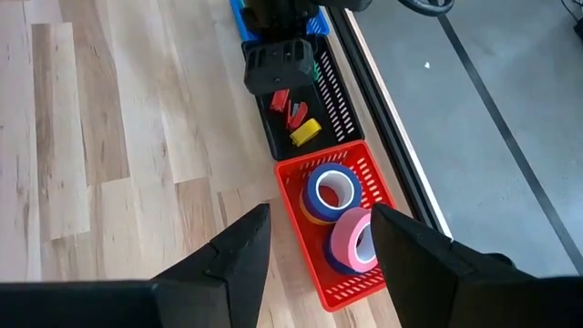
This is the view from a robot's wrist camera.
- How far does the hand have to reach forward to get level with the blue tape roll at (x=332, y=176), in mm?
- approximately 207 mm
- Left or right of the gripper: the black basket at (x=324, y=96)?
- right
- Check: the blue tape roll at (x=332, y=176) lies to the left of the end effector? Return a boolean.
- false
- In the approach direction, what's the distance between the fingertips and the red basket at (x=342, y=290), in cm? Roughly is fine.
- approximately 14 cm
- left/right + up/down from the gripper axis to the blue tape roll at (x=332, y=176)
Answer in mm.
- 31 mm to the right, then 73 mm down
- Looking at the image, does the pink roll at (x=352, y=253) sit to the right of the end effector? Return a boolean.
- true
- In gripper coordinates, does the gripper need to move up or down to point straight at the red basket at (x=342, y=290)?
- down
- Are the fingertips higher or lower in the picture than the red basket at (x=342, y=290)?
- higher
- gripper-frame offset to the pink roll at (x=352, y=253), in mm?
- 45 mm to the right, then 126 mm down, then 140 mm forward
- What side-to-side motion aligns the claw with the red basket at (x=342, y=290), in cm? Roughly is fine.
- 4 cm to the right
